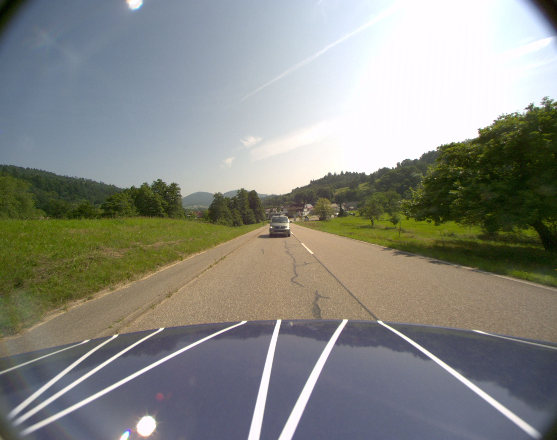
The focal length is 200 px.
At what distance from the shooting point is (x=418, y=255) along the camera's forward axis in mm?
7720

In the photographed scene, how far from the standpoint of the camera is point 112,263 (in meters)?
5.60

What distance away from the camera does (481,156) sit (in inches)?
334

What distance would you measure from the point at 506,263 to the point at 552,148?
152 inches

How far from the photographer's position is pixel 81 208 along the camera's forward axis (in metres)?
63.2

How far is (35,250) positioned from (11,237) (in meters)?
1.09

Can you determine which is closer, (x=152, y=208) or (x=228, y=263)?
(x=228, y=263)

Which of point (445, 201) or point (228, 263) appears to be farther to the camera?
point (445, 201)

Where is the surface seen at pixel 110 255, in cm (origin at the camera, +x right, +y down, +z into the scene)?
(-518, 102, 600)

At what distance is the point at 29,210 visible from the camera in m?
53.0

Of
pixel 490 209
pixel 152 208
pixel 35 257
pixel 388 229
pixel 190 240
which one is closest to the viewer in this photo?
pixel 35 257

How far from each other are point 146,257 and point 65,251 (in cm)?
194

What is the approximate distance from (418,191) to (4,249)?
15676mm

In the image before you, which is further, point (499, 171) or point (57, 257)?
point (499, 171)

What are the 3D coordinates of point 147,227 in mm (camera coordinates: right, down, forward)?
(-6740, 289, 10011)

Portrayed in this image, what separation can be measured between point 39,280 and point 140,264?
220cm

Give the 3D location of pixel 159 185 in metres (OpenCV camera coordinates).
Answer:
(-41.09, -12.46, 67.22)

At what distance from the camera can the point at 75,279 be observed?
4.50m

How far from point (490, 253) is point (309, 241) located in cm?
893

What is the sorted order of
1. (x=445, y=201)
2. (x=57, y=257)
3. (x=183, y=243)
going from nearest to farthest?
1. (x=57, y=257)
2. (x=445, y=201)
3. (x=183, y=243)

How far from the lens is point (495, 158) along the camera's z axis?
7410 millimetres

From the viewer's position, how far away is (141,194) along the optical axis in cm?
5950

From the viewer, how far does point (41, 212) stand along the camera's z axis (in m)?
55.2
